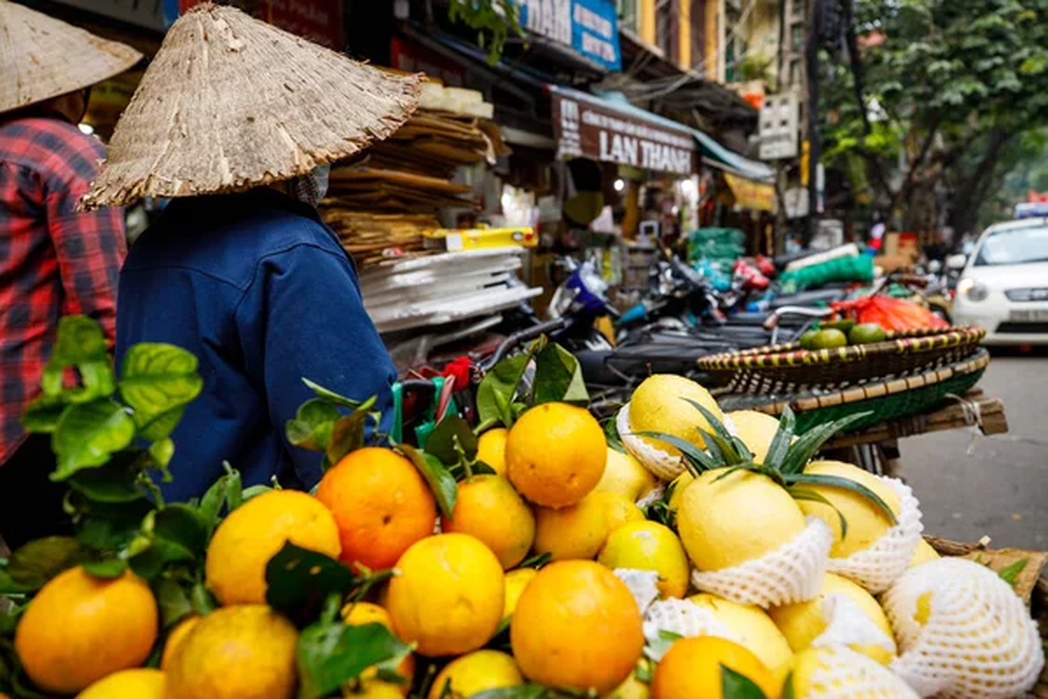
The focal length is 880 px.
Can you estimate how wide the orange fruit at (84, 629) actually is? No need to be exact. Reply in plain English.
It measures about 10 cm.
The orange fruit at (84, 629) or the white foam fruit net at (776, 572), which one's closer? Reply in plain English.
The orange fruit sits closer.
